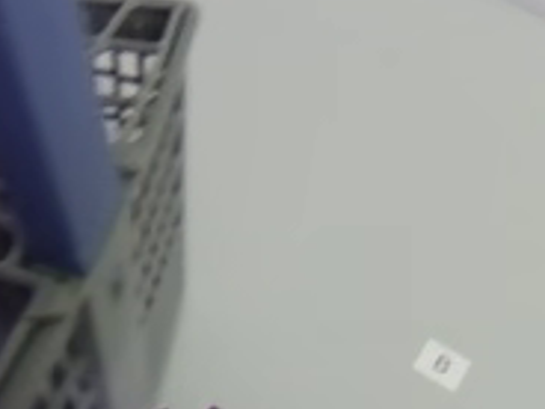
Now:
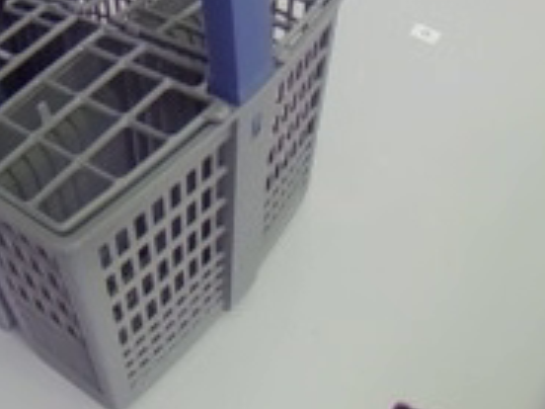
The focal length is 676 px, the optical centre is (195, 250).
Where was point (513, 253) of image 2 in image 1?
out of view
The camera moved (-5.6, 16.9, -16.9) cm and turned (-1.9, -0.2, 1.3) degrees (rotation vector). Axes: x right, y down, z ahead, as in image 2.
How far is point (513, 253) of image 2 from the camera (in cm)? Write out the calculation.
Match in image 1: out of view, so can't triangulate
Depth ≈ 29.7 cm
